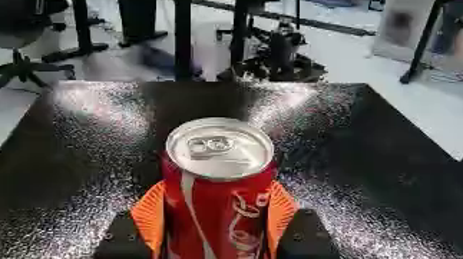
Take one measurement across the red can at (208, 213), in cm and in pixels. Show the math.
Real size: about 4.8 cm
Opposite edges: (168, 213), (264, 213)
Size in pixels = 264 - 168 = 96 px
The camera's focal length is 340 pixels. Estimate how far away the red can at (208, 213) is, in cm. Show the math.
Depth = focal length * real size / size in pixels = 340 * 4.8 / 96 = 17.0 cm
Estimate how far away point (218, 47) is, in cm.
319.6
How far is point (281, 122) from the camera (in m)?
0.41
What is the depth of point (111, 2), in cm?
453.9
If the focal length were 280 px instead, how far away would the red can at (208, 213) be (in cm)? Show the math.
Depth = focal length * real size / size in pixels = 280 * 4.8 / 96 = 14.0 cm
